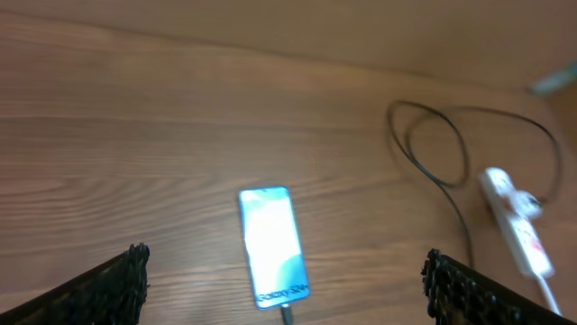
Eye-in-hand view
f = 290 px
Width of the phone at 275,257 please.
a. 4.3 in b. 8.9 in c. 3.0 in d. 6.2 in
c. 3.0 in
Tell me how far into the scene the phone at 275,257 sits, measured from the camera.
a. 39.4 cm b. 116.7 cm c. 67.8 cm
a. 39.4 cm
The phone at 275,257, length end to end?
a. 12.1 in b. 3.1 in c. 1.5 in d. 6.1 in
d. 6.1 in
